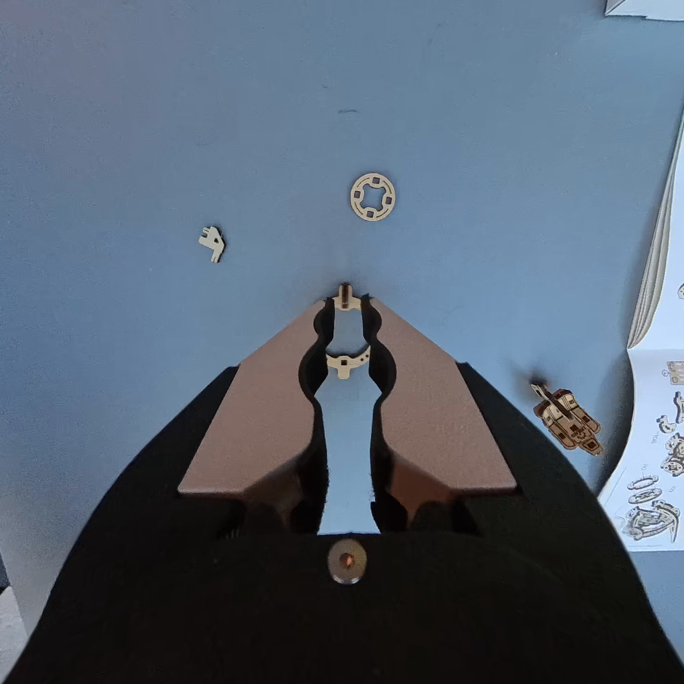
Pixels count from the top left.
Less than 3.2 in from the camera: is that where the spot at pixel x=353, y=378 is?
No.
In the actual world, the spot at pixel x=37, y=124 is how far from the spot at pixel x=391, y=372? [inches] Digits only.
7.6
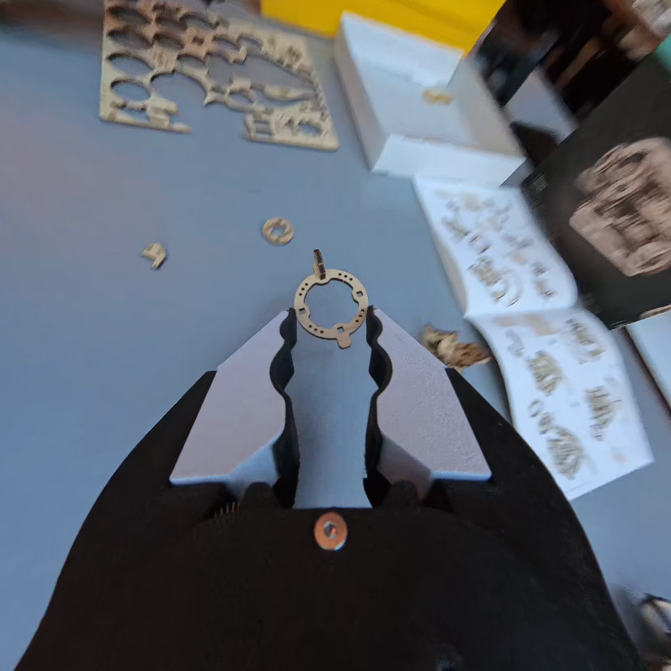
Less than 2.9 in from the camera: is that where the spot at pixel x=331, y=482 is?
No.
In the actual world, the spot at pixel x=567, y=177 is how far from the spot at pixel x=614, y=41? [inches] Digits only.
71.9
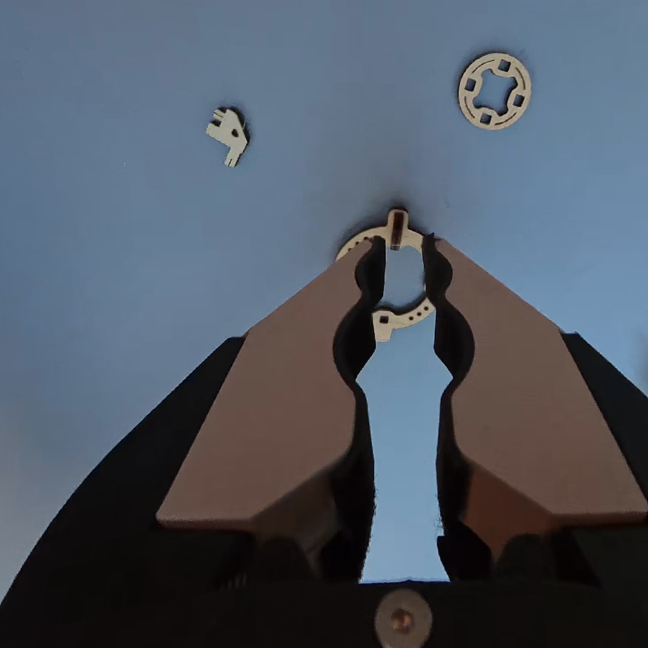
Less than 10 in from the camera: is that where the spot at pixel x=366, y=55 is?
Yes.
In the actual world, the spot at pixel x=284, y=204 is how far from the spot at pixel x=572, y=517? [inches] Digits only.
5.1
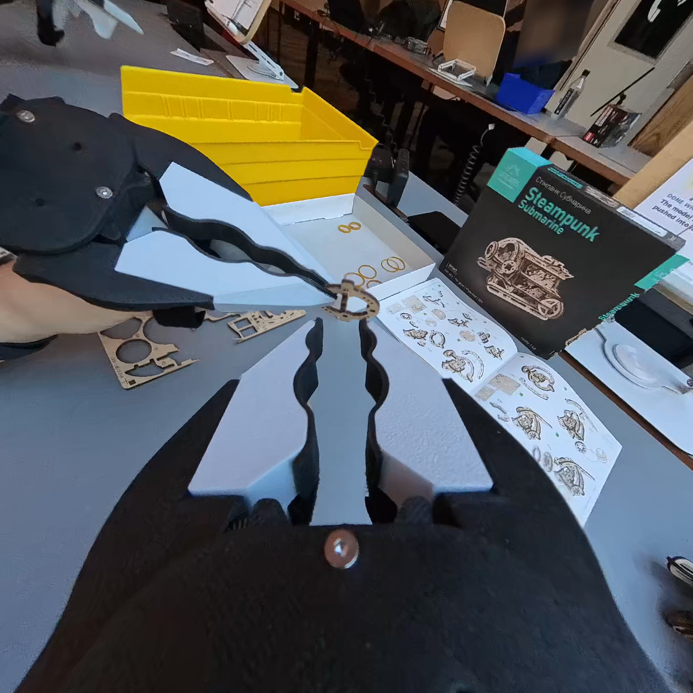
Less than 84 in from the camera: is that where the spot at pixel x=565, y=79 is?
No.
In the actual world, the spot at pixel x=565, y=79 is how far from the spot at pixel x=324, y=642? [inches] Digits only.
184.0
